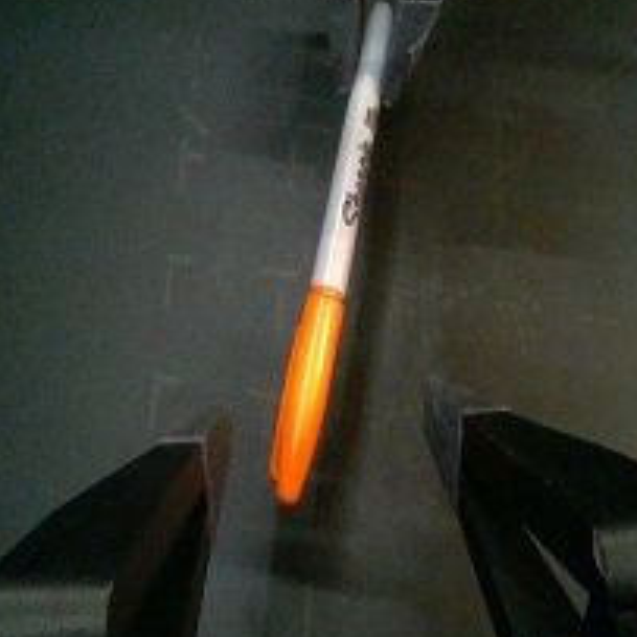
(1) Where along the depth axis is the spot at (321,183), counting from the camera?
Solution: 18.9 centimetres
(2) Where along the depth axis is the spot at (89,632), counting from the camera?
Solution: 5.6 centimetres
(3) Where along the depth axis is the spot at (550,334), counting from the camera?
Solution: 17.3 centimetres
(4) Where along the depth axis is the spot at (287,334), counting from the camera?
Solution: 17.9 centimetres
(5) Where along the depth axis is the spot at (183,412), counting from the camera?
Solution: 17.6 centimetres
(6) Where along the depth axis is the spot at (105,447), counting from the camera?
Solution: 17.6 centimetres
